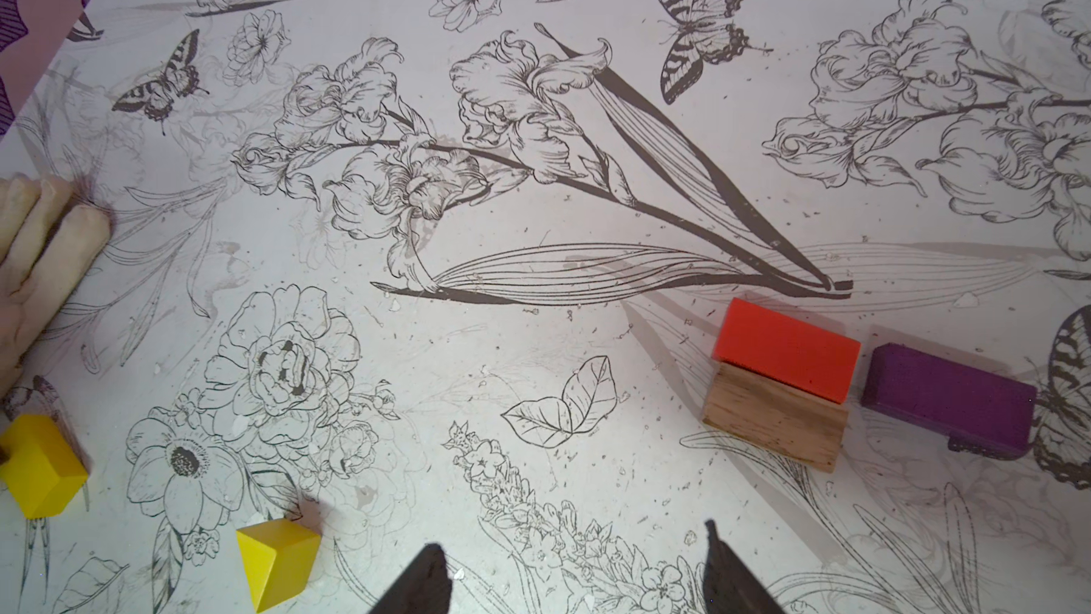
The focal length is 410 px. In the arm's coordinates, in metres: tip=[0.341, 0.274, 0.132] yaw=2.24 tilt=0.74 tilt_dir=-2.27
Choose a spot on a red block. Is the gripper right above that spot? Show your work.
Red block: pixel (767, 343)
Spot straight below the gripper: (617, 503)
Gap right in the picture ≈ 0.075 m
Gap up in the picture ≈ 0.072 m
Picture right, in the arm's axes = (cos(yaw), sin(yaw)) = (cos(2.24), sin(2.24)) = (-0.620, 0.784)
Picture up, in the arm's axes = (-sin(yaw), cos(yaw)) = (-0.784, -0.620)
Move = gap right × picture right + gap up × picture up = 0.075 × (-0.620, 0.784) + 0.072 × (-0.784, -0.620) = (-0.103, 0.014) m
New position = tip + move = (0.341, 0.274) + (-0.103, 0.014) = (0.238, 0.288) m
Distance to move = √((-0.103)² + 0.014²) = 0.104 m
Lined up (within 0.02 m)? 0.104 ≥ 0.02, so no
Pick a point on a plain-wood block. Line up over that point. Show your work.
Plain-wood block: pixel (775, 416)
Spot straight below the gripper: (617, 503)
Gap right in the picture ≈ 0.076 m
Gap up in the picture ≈ 0.039 m
Picture right, in the arm's axes = (cos(yaw), sin(yaw)) = (cos(2.24), sin(2.24)) = (-0.620, 0.784)
Picture up, in the arm's axes = (-sin(yaw), cos(yaw)) = (-0.784, -0.620)
Move = gap right × picture right + gap up × picture up = 0.076 × (-0.620, 0.784) + 0.039 × (-0.784, -0.620) = (-0.078, 0.035) m
New position = tip + move = (0.341, 0.274) + (-0.078, 0.035) = (0.263, 0.309) m
Distance to move = √((-0.078)² + 0.035²) = 0.085 m
Lined up before moving (within 0.02 m)? 0.085 ≥ 0.02, so no
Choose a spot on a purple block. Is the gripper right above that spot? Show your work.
Purple block: pixel (954, 398)
Spot straight below the gripper: (617, 503)
Gap right in the picture ≈ 0.151 m
Gap up in the picture ≈ 0.046 m
Picture right, in the arm's axes = (cos(yaw), sin(yaw)) = (cos(2.24), sin(2.24)) = (-0.620, 0.784)
Picture up, in the arm's axes = (-sin(yaw), cos(yaw)) = (-0.784, -0.620)
Move = gap right × picture right + gap up × picture up = 0.151 × (-0.620, 0.784) + 0.046 × (-0.784, -0.620) = (-0.130, 0.090) m
New position = tip + move = (0.341, 0.274) + (-0.130, 0.090) = (0.211, 0.364) m
Distance to move = √((-0.130)² + 0.090²) = 0.158 m
Lined up (within 0.02 m)? 0.158 ≥ 0.02, so no
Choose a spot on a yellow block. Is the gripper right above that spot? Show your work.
Yellow block: pixel (277, 545)
Spot straight below the gripper: (617, 503)
Gap right in the picture ≈ -0.174 m
Gap up in the picture ≈ -0.022 m
Picture right, in the arm's axes = (cos(yaw), sin(yaw)) = (cos(2.24), sin(2.24)) = (-0.620, 0.784)
Picture up, in the arm's axes = (-sin(yaw), cos(yaw)) = (-0.784, -0.620)
Move = gap right × picture right + gap up × picture up = -0.174 × (-0.620, 0.784) + (-0.022) × (-0.784, -0.620) = (0.125, -0.123) m
New position = tip + move = (0.341, 0.274) + (0.125, -0.123) = (0.466, 0.151) m
Distance to move = √(0.125² + (-0.123)²) = 0.175 m
Lined up (within 0.02 m)? 0.175 ≥ 0.02, so no
